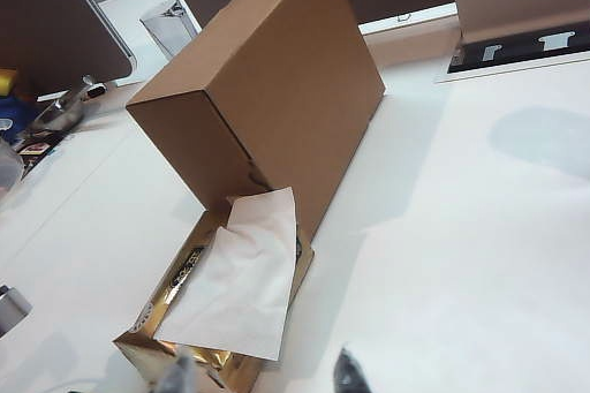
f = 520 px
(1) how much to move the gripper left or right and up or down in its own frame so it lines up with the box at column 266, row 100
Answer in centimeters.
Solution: The sideways and vertical offset from the gripper's axis to the box at column 266, row 100 is 3.9 centimeters to the left and 10.1 centimeters down.
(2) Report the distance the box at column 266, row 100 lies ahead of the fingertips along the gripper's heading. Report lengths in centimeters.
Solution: 31.8 centimeters.
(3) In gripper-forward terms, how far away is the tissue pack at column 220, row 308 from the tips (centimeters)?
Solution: Around 19.3 centimeters forward.
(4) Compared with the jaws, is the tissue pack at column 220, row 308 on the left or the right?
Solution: Left.
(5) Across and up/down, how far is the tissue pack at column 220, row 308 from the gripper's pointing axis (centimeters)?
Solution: Move 6.3 centimeters to the left and 20.1 centimeters down.
